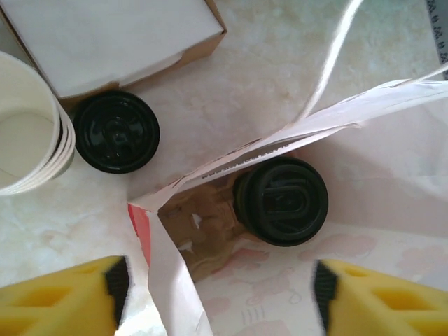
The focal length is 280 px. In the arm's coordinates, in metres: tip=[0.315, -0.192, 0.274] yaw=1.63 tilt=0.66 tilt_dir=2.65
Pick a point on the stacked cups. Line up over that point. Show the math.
Stacked cups: at (27, 133)
Where the gripper would land: (140, 217)
Gap right in the picture ≈ -0.111 m
Gap up in the picture ≈ 0.084 m
Picture right, in the arm's axes = (cos(yaw), sin(yaw)) = (cos(1.63), sin(1.63)) = (-0.059, 0.998)
Picture up, in the arm's axes = (-sin(yaw), cos(yaw)) = (-0.998, -0.059)
Move = gap right * picture right + gap up * picture up = -0.111 * (-0.059, 0.998) + 0.084 * (-0.998, -0.059) = (-0.077, -0.116) m
Goal = tip + move = (0.315, -0.192) + (-0.077, -0.116) = (0.238, -0.308) m
Length of the move = sqrt((-0.077)^2 + (-0.116)^2) = 0.139 m
Already lined up (within 0.02 m)? 0.139 >= 0.02, so no
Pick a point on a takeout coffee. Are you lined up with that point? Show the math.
Takeout coffee: at (282, 200)
Where the gripper would land: (140, 217)
Gap right in the picture ≈ 0.117 m
Gap up in the picture ≈ 0.022 m
Picture right, in the arm's axes = (cos(yaw), sin(yaw)) = (cos(1.63), sin(1.63)) = (-0.059, 0.998)
Picture up, in the arm's axes = (-sin(yaw), cos(yaw)) = (-0.998, -0.059)
Move = gap right * picture right + gap up * picture up = 0.117 * (-0.059, 0.998) + 0.022 * (-0.998, -0.059) = (-0.029, 0.115) m
Goal = tip + move = (0.315, -0.192) + (-0.029, 0.115) = (0.286, -0.077) m
Length of the move = sqrt((-0.029)^2 + 0.115^2) = 0.119 m
Lined up (within 0.02 m)? 0.119 >= 0.02, so no
